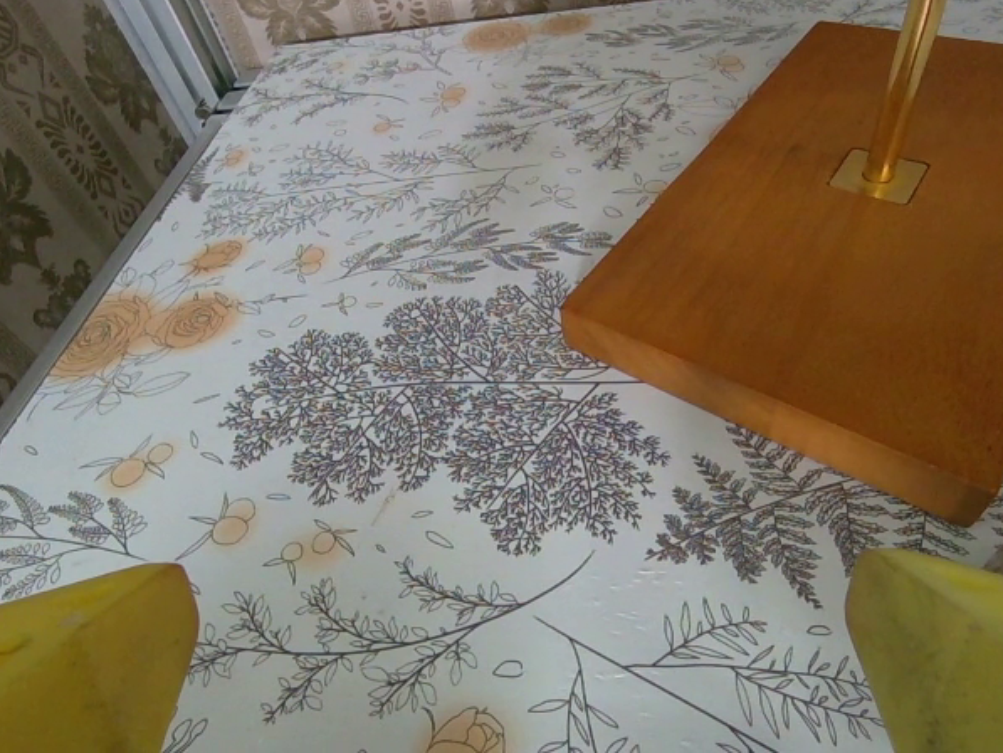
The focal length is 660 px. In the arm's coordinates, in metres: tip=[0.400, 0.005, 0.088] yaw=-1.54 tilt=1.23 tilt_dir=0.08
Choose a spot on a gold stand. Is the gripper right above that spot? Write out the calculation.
Gold stand: pixel (908, 64)
Going straight down, the gripper lands at: (563, 726)
Offset right in the picture ≈ 0.118 m
Offset up in the picture ≈ 0.153 m
Picture right, in the arm's axes = (cos(yaw), sin(yaw)) = (cos(-1.54), sin(-1.54)) = (0.031, -1.000)
Picture up, in the arm's axes = (-sin(yaw), cos(yaw)) = (1.000, 0.031)
Move = offset right * picture right + offset up * picture up = 0.118 * (0.031, -1.000) + 0.153 * (1.000, 0.031) = (0.157, -0.113) m
Goal = tip + move = (0.400, 0.005) + (0.157, -0.113) = (0.557, -0.108) m
Distance to move = sqrt(0.157^2 + (-0.113)^2) = 0.193 m
Lined up (within 0.02 m)? 0.193 >= 0.02, so no
